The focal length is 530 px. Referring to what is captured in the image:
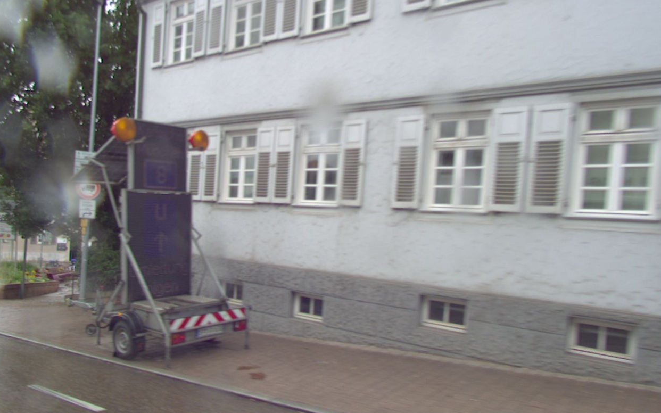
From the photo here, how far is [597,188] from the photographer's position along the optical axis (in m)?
7.17

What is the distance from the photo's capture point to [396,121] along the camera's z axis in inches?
333

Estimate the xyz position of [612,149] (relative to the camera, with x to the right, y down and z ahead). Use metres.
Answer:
(3.48, -0.68, 7.15)

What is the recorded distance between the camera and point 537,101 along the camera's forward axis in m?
7.35

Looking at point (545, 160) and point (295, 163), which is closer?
point (545, 160)

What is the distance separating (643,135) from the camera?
6.84 metres

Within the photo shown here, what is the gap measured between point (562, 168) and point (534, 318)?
1893 millimetres

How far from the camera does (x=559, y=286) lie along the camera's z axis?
7.08 meters

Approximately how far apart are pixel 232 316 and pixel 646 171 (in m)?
5.69

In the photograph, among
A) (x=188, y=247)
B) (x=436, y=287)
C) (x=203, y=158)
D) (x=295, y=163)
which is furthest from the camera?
(x=203, y=158)

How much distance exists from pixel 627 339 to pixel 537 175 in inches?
87.2

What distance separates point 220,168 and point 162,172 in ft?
7.99

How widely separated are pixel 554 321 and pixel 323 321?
12.0 feet

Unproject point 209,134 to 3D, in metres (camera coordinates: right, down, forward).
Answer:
(-2.06, -1.18, 8.88)

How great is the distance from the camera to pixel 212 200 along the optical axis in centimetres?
1064

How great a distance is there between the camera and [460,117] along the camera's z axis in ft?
26.4

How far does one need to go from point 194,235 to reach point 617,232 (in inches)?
236

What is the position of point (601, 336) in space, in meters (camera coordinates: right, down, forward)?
(3.33, 1.58, 6.95)

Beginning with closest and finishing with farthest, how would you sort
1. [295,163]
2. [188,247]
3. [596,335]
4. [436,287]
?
[596,335]
[436,287]
[188,247]
[295,163]

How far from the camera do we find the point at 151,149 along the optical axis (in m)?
7.96

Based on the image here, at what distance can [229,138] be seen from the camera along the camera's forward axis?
1060 cm

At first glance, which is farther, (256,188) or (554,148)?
(256,188)

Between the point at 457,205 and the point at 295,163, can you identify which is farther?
the point at 295,163
